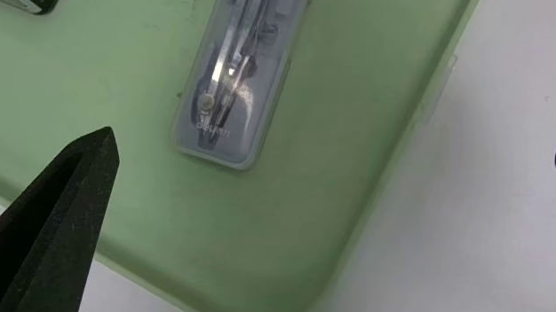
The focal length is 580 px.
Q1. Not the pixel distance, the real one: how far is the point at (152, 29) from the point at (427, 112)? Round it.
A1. 12 cm

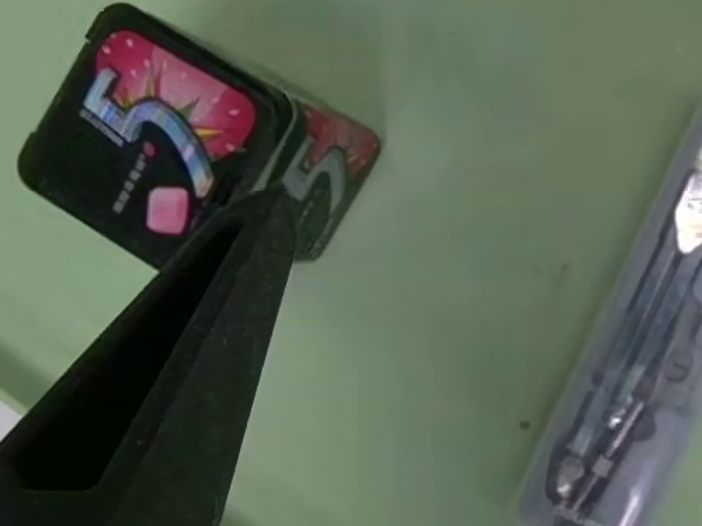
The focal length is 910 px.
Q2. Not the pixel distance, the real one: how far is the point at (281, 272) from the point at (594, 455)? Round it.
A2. 14 cm

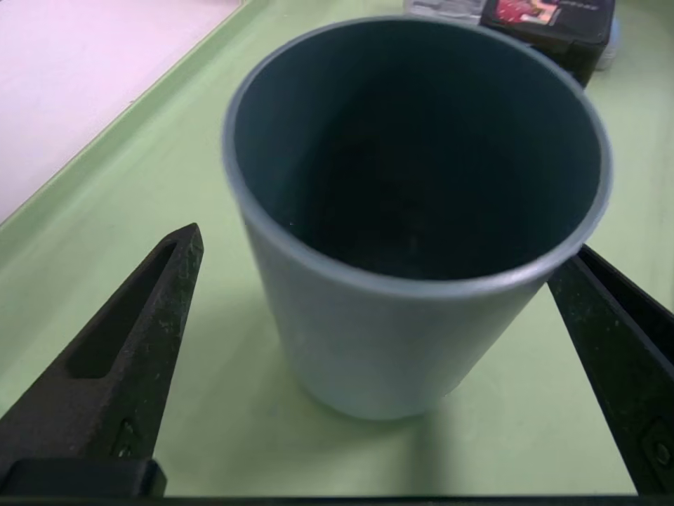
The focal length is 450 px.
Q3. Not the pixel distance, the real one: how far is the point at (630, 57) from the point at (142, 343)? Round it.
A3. 31 cm

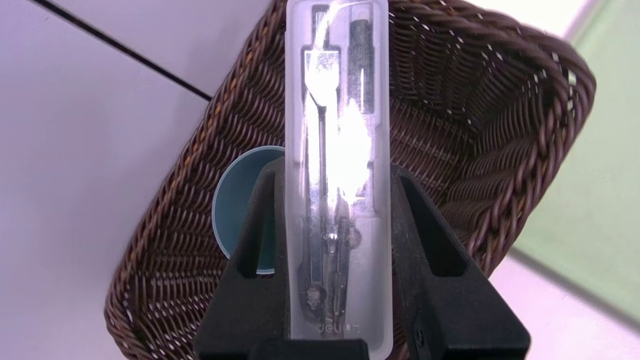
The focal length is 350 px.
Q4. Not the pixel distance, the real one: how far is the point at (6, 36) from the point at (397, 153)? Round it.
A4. 25 cm

